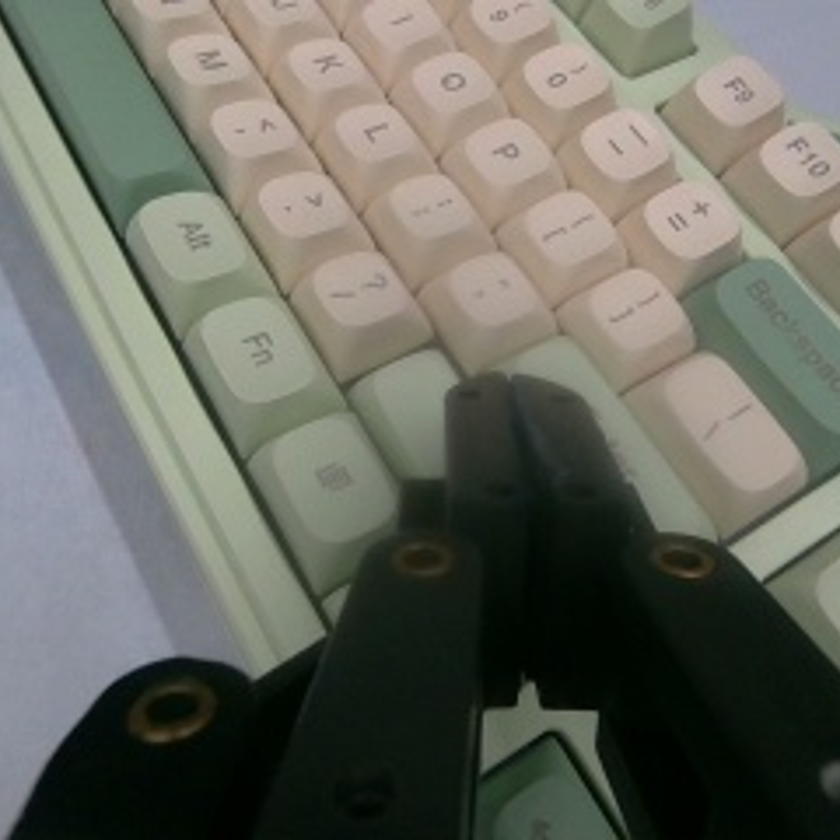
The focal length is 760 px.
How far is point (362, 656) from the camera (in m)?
0.060
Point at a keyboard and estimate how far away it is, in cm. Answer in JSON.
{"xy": [379, 201], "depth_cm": 12.9}
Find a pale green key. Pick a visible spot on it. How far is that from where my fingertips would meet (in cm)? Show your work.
Where the fingertips would meet: pixel (506, 464), depth ≈ 11.2 cm
Pale green key: pixel (764, 327), depth ≈ 12.2 cm
Forward = object depth - fingertip depth = 12.2 - 11.2 = 1.0 cm
Right of the fingertips ≈ 4.2 cm
Down from the fingertips ≈ -2.1 cm
Straight-line distance = √(forward² + right² + down²) = √(1.0² + 4.2² + (-2.1)²) = 4.8 cm
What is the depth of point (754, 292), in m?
0.124
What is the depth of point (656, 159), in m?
0.134
